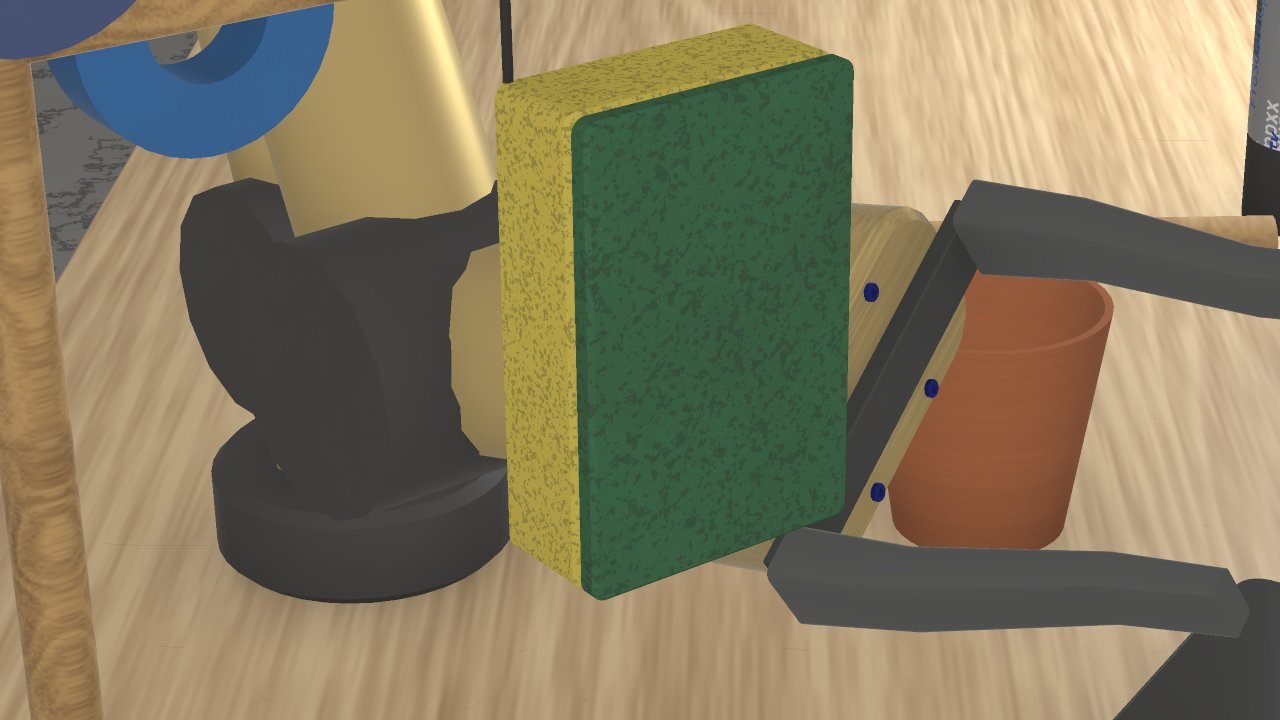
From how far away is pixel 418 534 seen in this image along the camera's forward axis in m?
0.963

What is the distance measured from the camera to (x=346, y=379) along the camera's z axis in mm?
768

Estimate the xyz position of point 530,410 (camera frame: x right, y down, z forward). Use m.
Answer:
(-0.023, 0.011, 0.588)

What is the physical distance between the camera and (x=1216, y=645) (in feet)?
3.018

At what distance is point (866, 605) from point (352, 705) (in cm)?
28.9

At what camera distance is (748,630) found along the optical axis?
951 mm

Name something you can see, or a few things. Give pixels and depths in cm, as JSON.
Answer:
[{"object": "cup", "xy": [1006, 418], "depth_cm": 96.0}]

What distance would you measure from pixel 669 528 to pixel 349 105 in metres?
0.254

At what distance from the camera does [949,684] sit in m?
0.916

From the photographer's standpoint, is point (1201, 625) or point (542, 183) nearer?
point (542, 183)

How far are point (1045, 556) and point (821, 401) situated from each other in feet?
0.241

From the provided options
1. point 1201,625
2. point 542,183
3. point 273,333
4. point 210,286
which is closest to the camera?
point 542,183

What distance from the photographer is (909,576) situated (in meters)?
0.656

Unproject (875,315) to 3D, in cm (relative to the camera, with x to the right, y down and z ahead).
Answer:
(6.0, -1.1, 71.3)

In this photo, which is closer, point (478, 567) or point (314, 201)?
point (314, 201)

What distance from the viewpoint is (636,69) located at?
0.574 meters

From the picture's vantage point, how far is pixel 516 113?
56.2 cm
